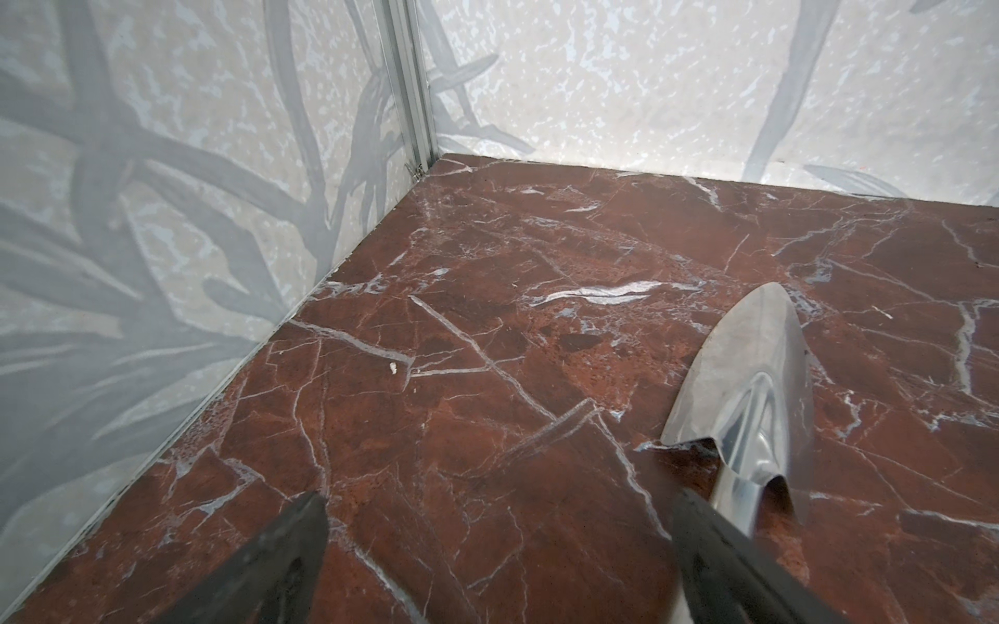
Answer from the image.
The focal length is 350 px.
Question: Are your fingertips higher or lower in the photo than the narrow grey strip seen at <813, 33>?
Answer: In the photo, the fingertips appear lower than the narrow grey strip seen at <813, 33>.

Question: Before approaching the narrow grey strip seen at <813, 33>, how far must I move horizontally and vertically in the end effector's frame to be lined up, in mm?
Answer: You'd move 275 mm right and 152 mm up.

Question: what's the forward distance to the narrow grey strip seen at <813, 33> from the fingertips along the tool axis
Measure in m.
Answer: About 0.302 m along the axis.

